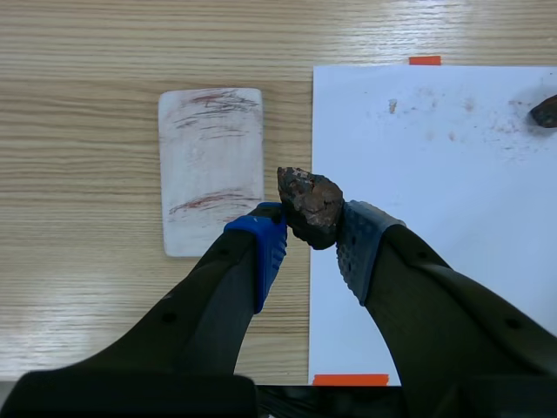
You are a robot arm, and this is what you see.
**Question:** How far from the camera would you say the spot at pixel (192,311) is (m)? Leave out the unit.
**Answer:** 0.08

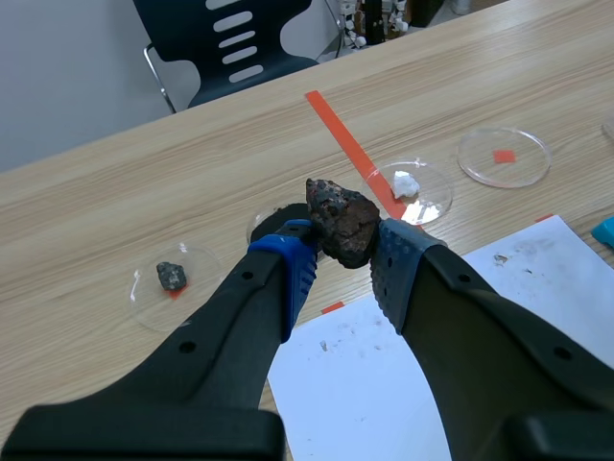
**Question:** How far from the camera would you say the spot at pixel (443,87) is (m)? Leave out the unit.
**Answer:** 0.49

